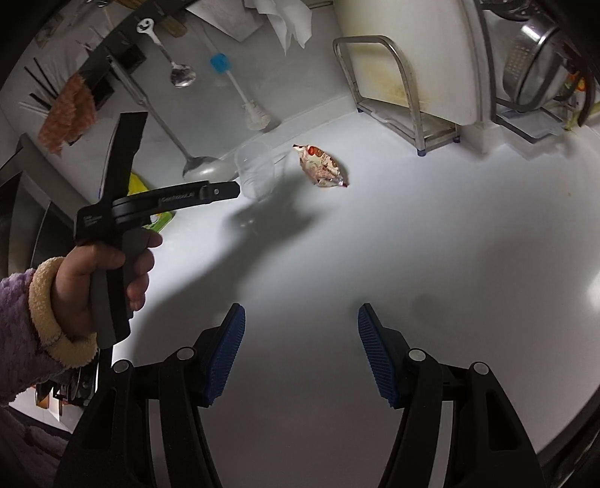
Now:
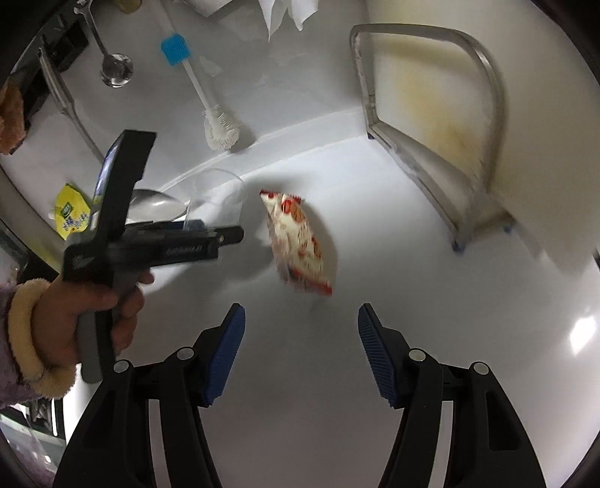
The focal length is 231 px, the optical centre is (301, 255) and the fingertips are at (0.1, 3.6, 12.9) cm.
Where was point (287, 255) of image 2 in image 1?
[316, 173]
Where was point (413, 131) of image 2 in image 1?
[380, 96]
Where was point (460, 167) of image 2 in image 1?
[404, 104]
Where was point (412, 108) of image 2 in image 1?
[377, 83]
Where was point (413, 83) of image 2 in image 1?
[373, 68]
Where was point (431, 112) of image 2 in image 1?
[386, 82]
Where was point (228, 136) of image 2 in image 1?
[263, 120]
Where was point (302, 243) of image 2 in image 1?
[324, 164]
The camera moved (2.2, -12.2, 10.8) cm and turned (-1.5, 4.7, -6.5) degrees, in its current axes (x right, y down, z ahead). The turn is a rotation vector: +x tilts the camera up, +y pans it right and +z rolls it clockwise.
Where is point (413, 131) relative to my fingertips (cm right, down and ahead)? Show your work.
In image 1: (380, 96)
Lens distortion: too large to triangulate
Estimated depth ~ 17.8 cm
Right of the camera ~ 10.7 cm
Down from the camera ~ -11.8 cm
From the fingertips = (right, down, depth) - fingertips = (10.7, -11.8, 17.8) - (0.1, 3.6, 12.9) = (10.6, -15.4, 4.9) cm
Between the fingers? no
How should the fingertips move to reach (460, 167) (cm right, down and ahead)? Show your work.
In image 1: (404, 104)
Lens distortion: too large to triangulate
Estimated depth ~ 12.9 cm
Right of the camera ~ 11.5 cm
Down from the camera ~ -6.4 cm
From the fingertips = (right, down, depth) - fingertips = (11.5, -6.4, 12.9) - (0.1, 3.6, 12.9) = (11.4, -10.0, 0.0) cm
Between the fingers? no
